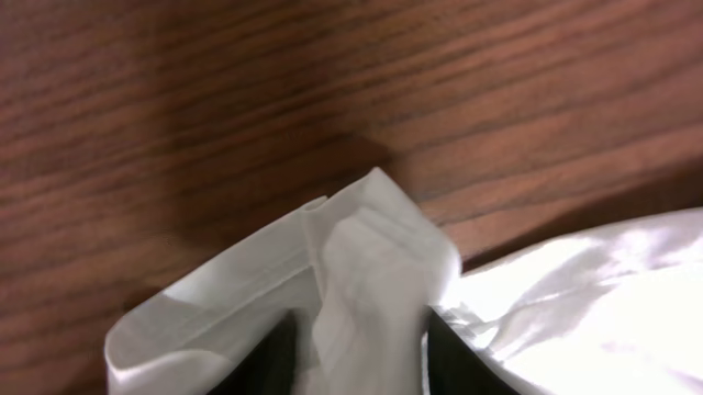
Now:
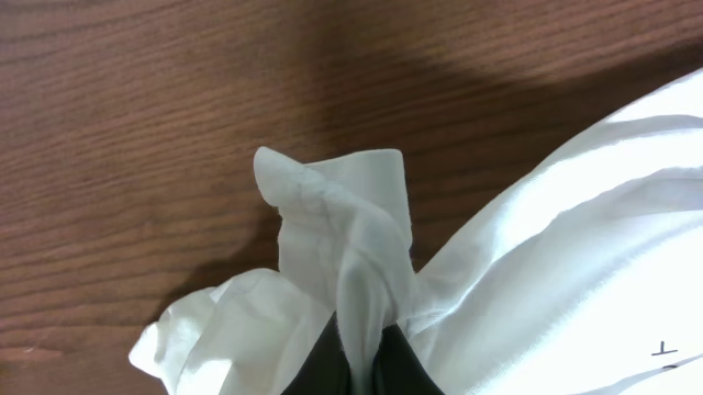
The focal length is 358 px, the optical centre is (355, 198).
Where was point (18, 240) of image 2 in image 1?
out of view
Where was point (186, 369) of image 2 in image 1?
out of view
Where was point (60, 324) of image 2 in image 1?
out of view
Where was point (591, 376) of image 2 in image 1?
out of view
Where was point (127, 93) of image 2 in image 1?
out of view
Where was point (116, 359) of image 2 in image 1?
out of view
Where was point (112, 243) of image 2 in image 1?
out of view
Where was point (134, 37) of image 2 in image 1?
out of view
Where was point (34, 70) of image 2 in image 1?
out of view
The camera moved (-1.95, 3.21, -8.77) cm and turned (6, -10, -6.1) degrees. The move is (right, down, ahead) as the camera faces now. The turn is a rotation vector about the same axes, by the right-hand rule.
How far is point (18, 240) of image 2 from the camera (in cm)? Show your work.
In image 1: out of view, so can't triangulate
Estimated depth ≈ 23.7 cm
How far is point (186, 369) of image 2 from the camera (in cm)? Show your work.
In image 1: out of view, so can't triangulate
Estimated depth ≈ 21.5 cm
